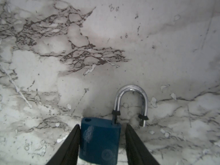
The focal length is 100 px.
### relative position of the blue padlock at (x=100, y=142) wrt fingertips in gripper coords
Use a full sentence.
Seen from the gripper's frame, the fingertips reach the blue padlock at (x=100, y=142) by moving 0.1 inches to the left, 0.1 inches down and 0.4 inches back.

